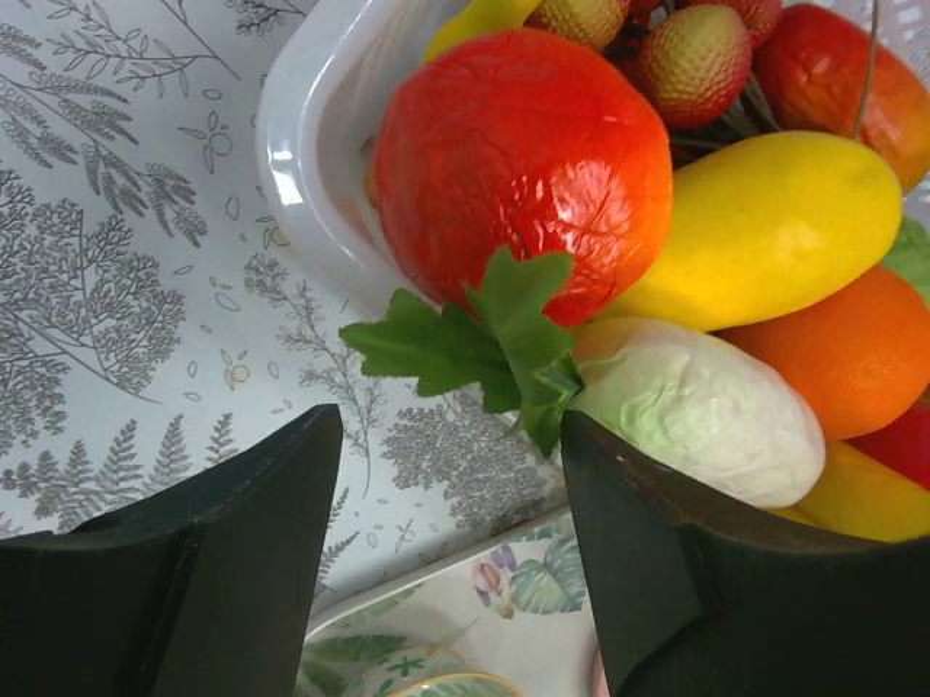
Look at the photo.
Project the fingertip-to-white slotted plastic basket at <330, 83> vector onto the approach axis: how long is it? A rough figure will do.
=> About 52 millimetres
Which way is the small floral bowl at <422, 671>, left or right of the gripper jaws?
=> Left
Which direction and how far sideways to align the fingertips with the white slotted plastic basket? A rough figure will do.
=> Left by 28 millimetres
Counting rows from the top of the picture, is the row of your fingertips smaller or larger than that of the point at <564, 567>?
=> Smaller
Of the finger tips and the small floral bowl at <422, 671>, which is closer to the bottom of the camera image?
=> The small floral bowl at <422, 671>
